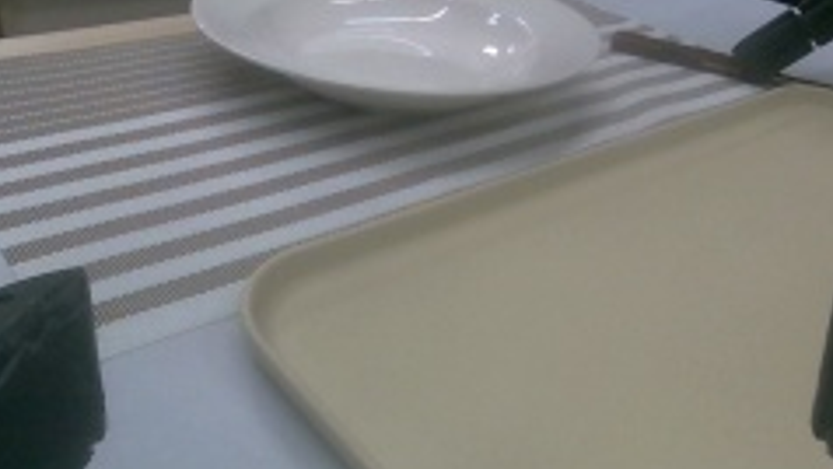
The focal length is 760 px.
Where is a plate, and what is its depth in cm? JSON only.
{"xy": [411, 36], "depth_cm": 45.5}
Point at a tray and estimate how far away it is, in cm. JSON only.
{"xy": [540, 344], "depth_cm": 24.0}
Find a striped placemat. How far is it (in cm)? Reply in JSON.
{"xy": [152, 166], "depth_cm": 31.6}
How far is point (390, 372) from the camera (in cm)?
22.3
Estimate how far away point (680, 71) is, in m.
0.47
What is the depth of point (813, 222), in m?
0.32
